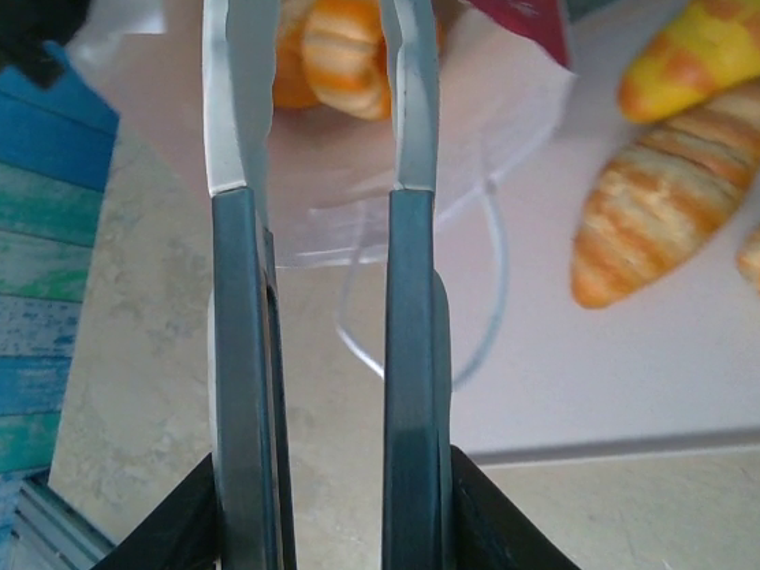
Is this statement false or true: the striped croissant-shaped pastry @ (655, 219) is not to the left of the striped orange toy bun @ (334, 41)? True
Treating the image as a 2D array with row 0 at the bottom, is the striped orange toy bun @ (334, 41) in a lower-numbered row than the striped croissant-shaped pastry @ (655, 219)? No
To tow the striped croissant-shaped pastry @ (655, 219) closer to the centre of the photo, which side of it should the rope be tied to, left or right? Left
